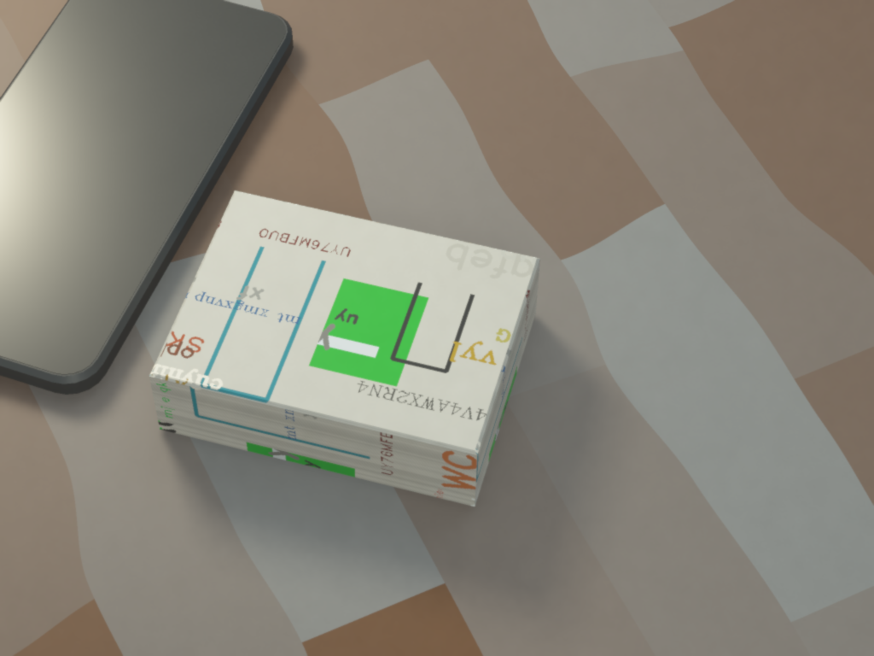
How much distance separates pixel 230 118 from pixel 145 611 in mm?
162

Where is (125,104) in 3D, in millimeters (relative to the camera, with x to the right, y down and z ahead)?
(-94, -67, 565)

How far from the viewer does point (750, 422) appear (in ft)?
1.663

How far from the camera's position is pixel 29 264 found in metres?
0.527

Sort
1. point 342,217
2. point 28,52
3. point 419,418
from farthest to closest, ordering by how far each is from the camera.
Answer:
point 28,52, point 342,217, point 419,418

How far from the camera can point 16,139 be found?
556 millimetres

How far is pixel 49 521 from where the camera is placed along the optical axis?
0.487 metres

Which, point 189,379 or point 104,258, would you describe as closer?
point 189,379

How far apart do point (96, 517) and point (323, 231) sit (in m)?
0.098

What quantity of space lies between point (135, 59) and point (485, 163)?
113mm

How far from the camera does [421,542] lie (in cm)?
48.4

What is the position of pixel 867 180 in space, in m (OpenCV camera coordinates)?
(0.129, -0.044, 0.559)

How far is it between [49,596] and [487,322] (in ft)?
0.435

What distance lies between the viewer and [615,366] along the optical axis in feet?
1.698

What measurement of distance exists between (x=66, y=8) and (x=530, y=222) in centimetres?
16.5

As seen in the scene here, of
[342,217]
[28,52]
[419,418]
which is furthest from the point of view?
[28,52]

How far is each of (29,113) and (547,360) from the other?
0.575ft

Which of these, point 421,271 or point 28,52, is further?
point 28,52

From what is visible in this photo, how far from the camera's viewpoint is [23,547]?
482 mm

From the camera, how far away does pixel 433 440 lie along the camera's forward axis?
1.546 feet

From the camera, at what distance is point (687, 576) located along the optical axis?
1.569 feet

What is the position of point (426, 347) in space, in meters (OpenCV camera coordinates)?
(-0.003, 0.005, 0.489)
